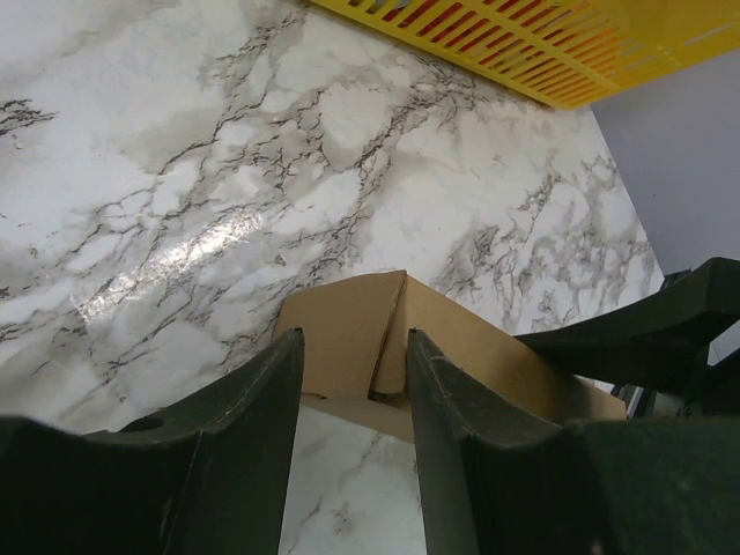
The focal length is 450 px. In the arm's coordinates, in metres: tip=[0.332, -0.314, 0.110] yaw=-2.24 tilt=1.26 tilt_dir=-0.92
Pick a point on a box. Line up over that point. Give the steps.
Box: at (355, 320)
Spot straight below the gripper: (242, 367)
Offset right in the image ≈ 0.015 m
Offset up in the image ≈ 0.012 m
Image right, in the arm's axes = (cos(yaw), sin(yaw)) = (cos(-2.24), sin(-2.24)) = (-0.620, -0.784)
Image up, in the arm's axes = (-sin(yaw), cos(yaw)) = (0.784, -0.620)
Move = offset right · image right + offset up · image up = 0.015 · (-0.620, -0.784) + 0.012 · (0.784, -0.620) = (0.000, -0.019) m
Goal = tip + move = (0.332, -0.314) + (0.000, -0.019) = (0.332, -0.333) m
Length of the move = √(0.000² + (-0.019)²) = 0.019 m
Lined up before the move (within 0.02 m)? 0.019 < 0.02, so yes
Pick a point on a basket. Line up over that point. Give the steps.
Basket: at (569, 54)
Spot straight below the gripper: (242, 367)
Offset right in the image ≈ 0.224 m
Offset up in the image ≈ 0.260 m
Image right, in the arm's axes = (cos(yaw), sin(yaw)) = (cos(-2.24), sin(-2.24)) = (-0.620, -0.784)
Image up, in the arm's axes = (-sin(yaw), cos(yaw)) = (0.784, -0.620)
Move = offset right · image right + offset up · image up = 0.224 · (-0.620, -0.784) + 0.260 · (0.784, -0.620) = (0.065, -0.337) m
Goal = tip + move = (0.332, -0.314) + (0.065, -0.337) = (0.397, -0.651) m
Length of the move = √(0.065² + (-0.337)²) = 0.343 m
Lined up before the move (within 0.02 m)? 0.343 ≥ 0.02, so no
